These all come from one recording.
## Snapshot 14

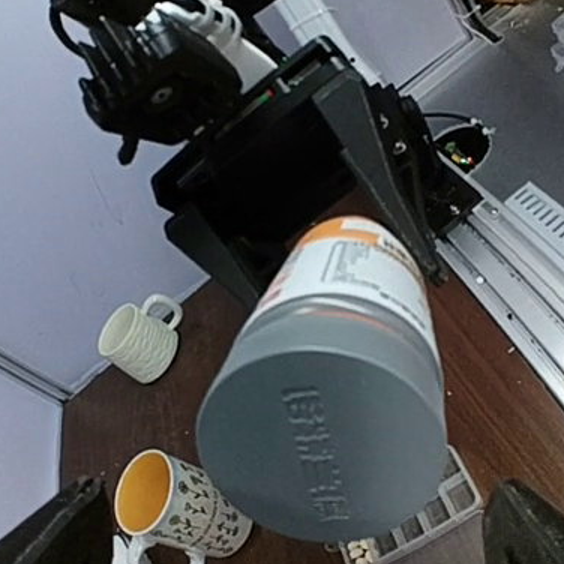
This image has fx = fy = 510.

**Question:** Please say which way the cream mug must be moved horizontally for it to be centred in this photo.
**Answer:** right

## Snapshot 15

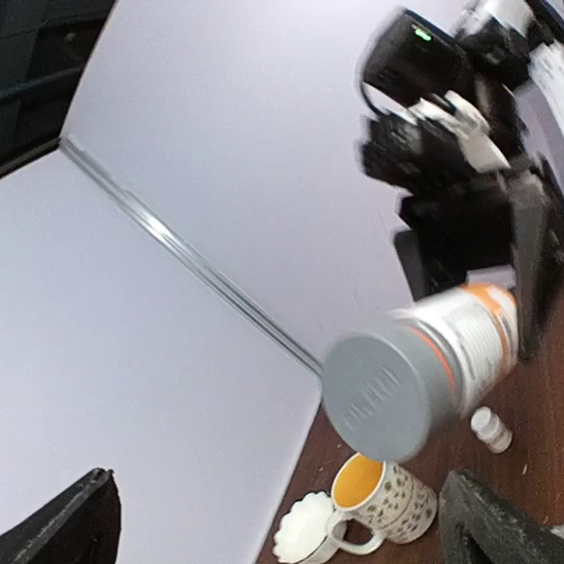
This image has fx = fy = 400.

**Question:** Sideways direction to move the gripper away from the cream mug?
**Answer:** left

